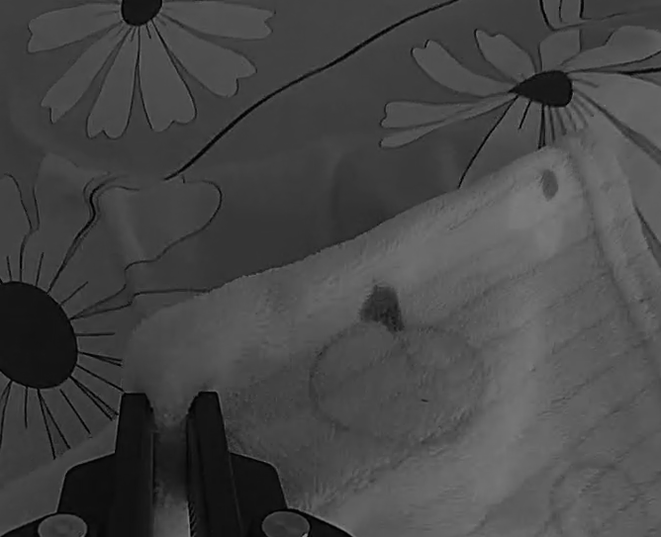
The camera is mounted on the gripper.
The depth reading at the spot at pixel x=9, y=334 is 8 in.
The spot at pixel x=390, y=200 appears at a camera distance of 8 in.
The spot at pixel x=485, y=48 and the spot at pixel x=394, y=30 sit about 2 in from each other.
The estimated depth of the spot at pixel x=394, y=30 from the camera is 12 in.
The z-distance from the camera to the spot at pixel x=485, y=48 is 11 in.
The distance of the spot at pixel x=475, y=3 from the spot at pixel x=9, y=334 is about 11 in.
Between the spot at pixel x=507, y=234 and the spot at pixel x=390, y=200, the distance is 2 in.
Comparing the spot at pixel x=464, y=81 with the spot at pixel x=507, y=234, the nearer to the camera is the spot at pixel x=507, y=234.
